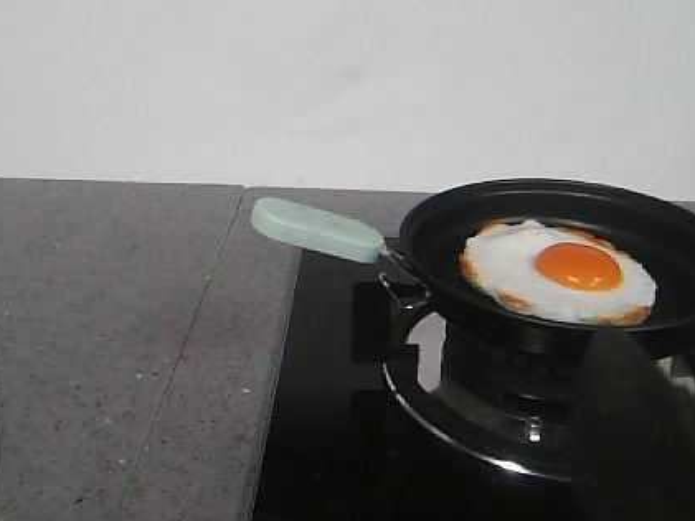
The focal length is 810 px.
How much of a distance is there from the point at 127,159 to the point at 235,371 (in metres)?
0.315

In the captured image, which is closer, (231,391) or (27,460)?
(27,460)

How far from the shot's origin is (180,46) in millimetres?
654

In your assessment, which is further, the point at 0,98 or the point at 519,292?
the point at 0,98

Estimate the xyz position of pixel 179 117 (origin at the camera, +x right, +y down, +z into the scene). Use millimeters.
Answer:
(-145, -123, 685)

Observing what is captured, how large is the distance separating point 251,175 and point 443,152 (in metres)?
0.168

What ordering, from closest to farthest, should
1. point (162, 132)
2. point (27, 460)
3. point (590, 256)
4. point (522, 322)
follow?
1. point (522, 322)
2. point (27, 460)
3. point (590, 256)
4. point (162, 132)

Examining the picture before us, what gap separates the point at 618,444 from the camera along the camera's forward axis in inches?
3.68

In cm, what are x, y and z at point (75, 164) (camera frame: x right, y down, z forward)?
(-24.3, -8.6, 70.9)

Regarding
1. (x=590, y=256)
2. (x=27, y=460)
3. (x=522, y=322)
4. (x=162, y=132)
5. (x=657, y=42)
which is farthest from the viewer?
(x=162, y=132)

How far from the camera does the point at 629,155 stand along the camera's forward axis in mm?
690

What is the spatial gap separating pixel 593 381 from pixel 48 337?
1.457ft

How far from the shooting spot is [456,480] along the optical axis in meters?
0.387

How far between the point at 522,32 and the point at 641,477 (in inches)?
23.52

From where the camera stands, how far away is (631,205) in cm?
47.6

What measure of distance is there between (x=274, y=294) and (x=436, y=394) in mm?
159

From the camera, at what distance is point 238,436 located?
415 mm

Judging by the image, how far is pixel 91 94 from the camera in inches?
26.64

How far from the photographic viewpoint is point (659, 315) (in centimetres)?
40.9

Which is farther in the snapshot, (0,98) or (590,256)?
(0,98)

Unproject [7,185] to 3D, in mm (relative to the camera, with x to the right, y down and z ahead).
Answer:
(-300, -66, 701)

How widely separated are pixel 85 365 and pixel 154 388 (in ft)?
0.159

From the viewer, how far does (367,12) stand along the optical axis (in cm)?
63.7
